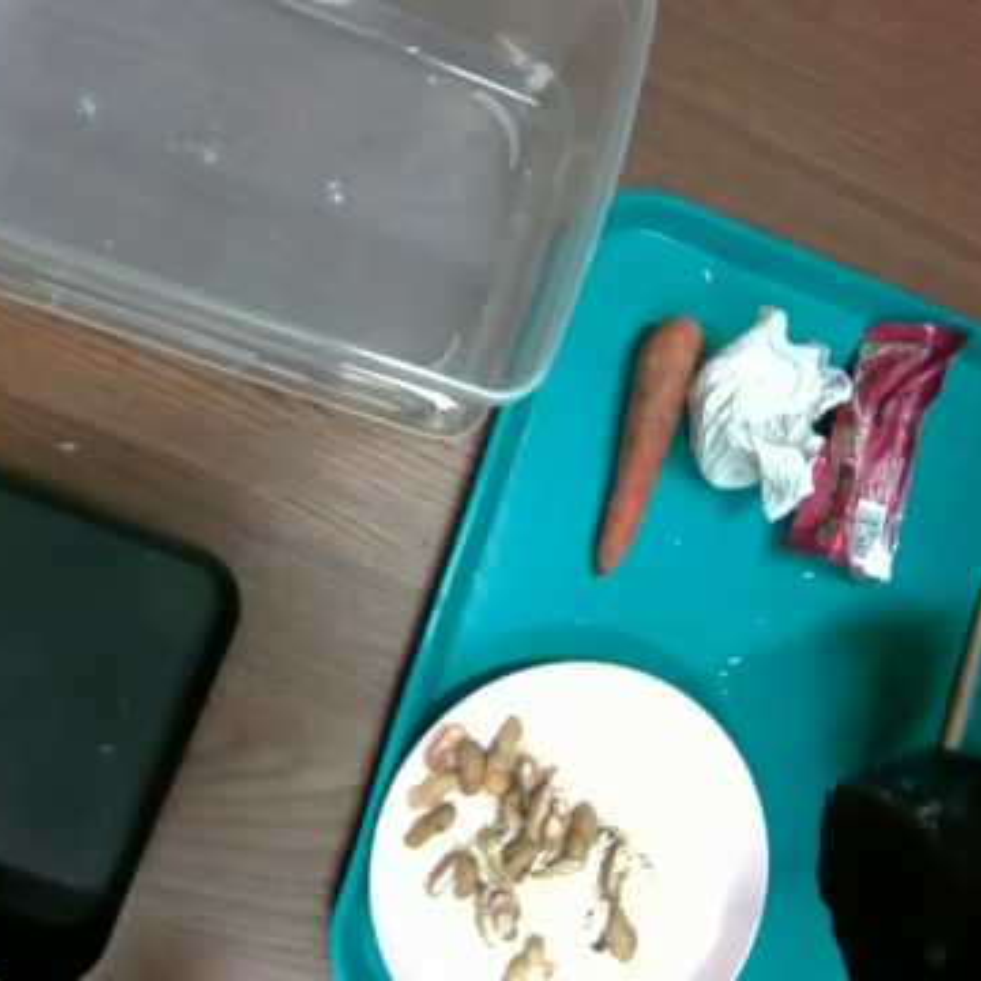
Q1. Fingertips to the red wrapper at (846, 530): how far? I need it in mm.
A1. The fingertips are 389 millimetres from the red wrapper.

Q2. What's the approach-axis offset to the orange carrot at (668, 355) from the fingertips? I need it in mm.
A2. Something like 325 millimetres.

Q3. By how much, and which way, is the orange carrot off to the side of the gripper? I need it in mm.
A3. Just about 123 millimetres to the right.

